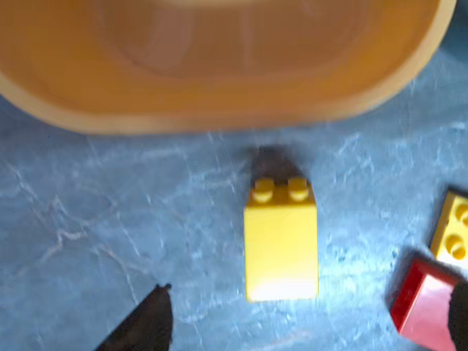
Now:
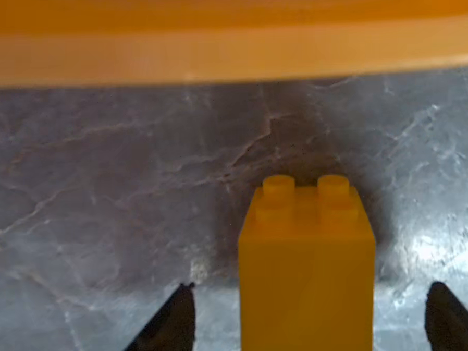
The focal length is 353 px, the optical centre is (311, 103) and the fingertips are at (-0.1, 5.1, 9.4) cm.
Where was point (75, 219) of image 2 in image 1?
[136, 212]
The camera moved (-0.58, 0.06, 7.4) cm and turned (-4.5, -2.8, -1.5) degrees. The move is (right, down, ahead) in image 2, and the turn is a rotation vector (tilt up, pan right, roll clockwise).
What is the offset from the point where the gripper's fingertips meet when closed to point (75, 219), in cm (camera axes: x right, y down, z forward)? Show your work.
Same point in image 1: (136, 212)
Lens distortion: small
Corrected for the turn = (136, 212) rotated by (4.5, 2.8, 1.5) degrees = (158, 176)
Shift in x = 158 - 75 = 83 px
Pixels from centre = 158 - 311 = -153 px
Depth = (focal length · move right - pixels from centre · move ahead) / shift = (353 · (-0.58) - (-153) · 7.4) / 83 = (-204.74 - (-1132.2)) / 83 = 927.46 / 83 = 11.2 cm
Right of the camera ≈ -7.5 cm
Down from the camera ≈ 3.4 cm
Offset = (right, down, depth) - fingertips = (-7.5, 3.4, 11.2) - (-0.1, 5.1, 9.4) = (-7.4, -1.7, 1.8) cm
Between the fingers? no
